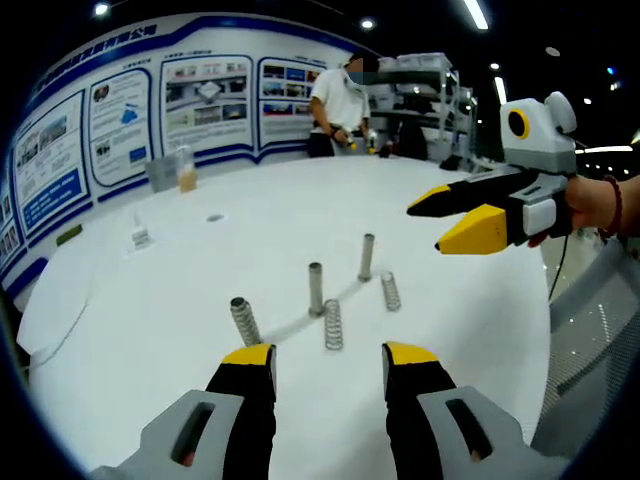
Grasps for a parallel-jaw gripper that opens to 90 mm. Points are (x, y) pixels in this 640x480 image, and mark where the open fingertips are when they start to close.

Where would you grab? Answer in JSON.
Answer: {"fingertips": [[288, 308], [349, 291]]}

